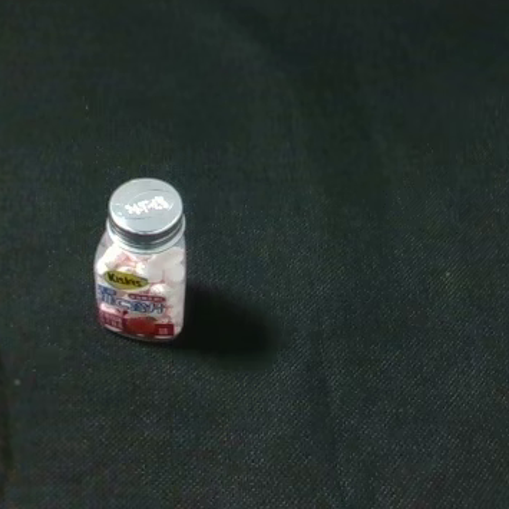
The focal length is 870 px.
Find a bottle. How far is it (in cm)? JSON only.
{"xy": [141, 257], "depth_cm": 37.2}
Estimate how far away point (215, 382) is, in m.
0.411
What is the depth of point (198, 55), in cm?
56.4
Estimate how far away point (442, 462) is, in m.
0.403
